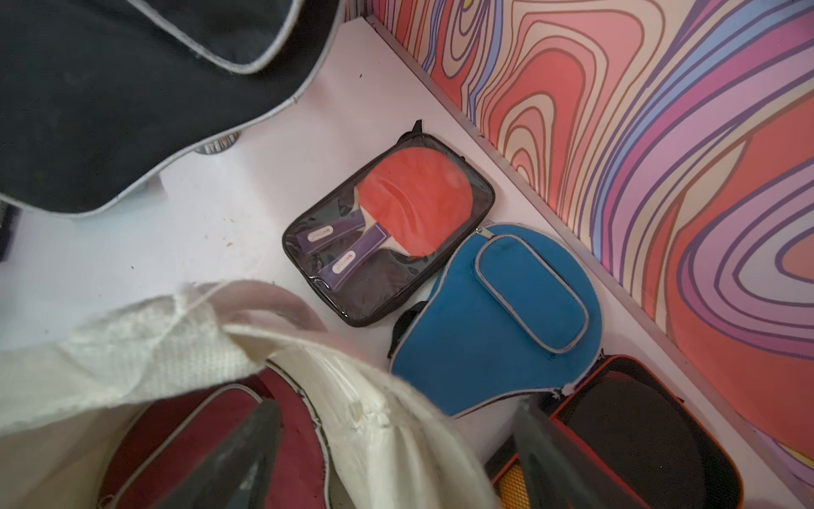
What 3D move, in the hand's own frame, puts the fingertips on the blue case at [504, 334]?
Right 5.2 in, then down 5.8 in, then forward 8.1 in
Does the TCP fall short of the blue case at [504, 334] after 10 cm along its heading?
Yes
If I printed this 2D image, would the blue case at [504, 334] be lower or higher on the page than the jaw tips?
Higher
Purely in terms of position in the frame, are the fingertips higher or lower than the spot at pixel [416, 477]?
Higher
